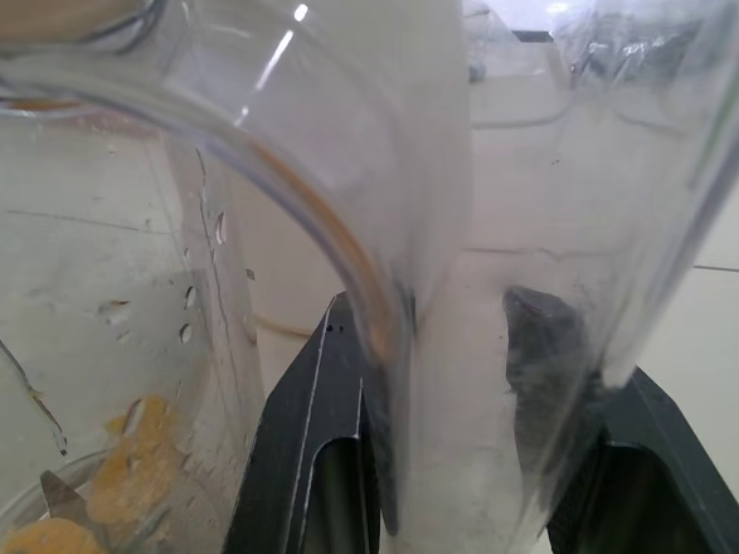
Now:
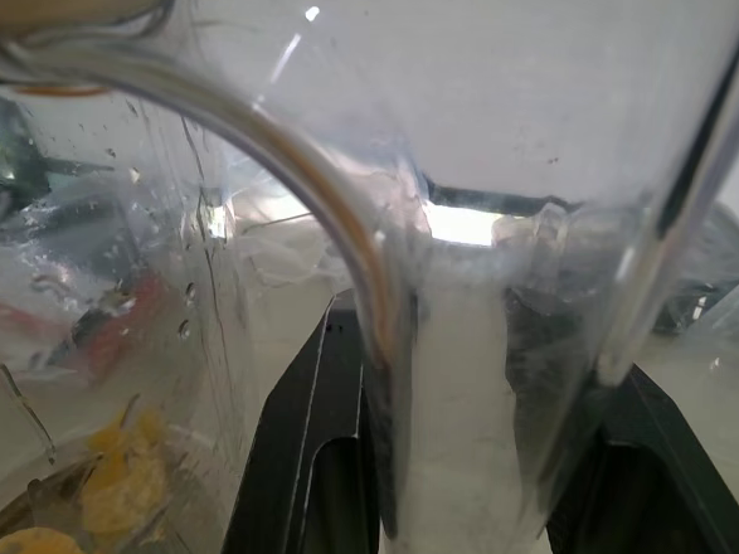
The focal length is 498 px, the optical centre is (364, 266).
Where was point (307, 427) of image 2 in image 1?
on the gripper
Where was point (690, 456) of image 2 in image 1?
on the gripper
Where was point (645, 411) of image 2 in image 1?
on the gripper
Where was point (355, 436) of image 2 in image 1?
on the gripper
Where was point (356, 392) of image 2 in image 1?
on the gripper
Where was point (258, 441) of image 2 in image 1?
on the gripper
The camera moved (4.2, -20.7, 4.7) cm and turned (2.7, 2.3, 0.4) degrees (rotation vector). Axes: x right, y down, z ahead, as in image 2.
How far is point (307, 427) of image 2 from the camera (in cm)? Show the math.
Match in image 1: it moves with the camera, so can't triangulate
Estimated depth ≈ 6.1 cm
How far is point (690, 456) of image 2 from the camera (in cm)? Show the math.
Match in image 1: it moves with the camera, so can't triangulate
Estimated depth ≈ 6.7 cm
